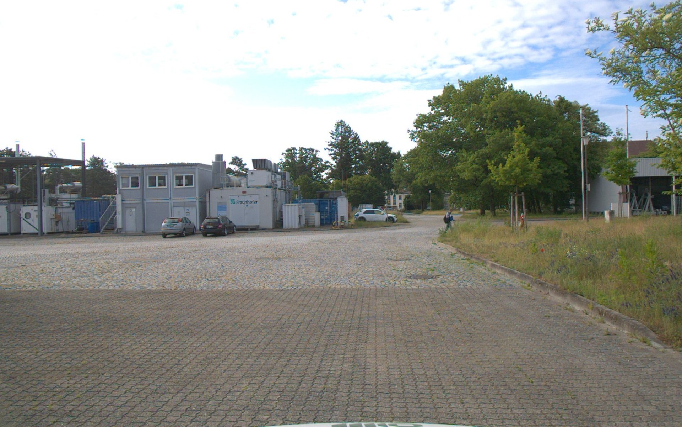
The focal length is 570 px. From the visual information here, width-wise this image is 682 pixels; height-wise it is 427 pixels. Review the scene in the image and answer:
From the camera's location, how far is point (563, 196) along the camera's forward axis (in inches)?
2698

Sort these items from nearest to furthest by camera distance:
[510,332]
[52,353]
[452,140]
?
[52,353] < [510,332] < [452,140]

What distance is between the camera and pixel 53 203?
55862 mm

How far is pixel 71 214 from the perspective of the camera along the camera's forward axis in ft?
193

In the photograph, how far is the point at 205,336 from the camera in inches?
280

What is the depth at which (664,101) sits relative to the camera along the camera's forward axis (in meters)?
8.06

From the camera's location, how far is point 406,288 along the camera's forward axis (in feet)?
35.9

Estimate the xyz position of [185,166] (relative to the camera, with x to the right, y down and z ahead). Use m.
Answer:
(-14.25, -3.65, 50.89)

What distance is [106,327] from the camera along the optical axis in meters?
7.69

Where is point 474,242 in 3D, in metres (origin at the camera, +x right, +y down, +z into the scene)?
(5.04, 1.21, 22.72)

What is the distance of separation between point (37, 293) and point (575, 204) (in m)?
67.6

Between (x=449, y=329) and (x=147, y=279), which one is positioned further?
(x=147, y=279)

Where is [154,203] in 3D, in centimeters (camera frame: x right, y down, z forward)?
(-1714, -59, 5116)

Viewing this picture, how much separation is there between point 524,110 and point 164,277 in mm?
56752

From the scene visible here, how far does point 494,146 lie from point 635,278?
5447 centimetres

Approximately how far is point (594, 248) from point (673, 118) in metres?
3.75

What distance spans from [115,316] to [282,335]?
3.06 metres

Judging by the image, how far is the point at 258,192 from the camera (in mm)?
50750

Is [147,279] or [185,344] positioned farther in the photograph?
[147,279]

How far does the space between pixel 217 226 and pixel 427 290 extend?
34441 millimetres

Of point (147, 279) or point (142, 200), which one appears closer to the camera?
point (147, 279)

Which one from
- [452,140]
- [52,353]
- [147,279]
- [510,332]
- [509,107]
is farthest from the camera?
[452,140]

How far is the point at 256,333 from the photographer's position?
7.19 meters
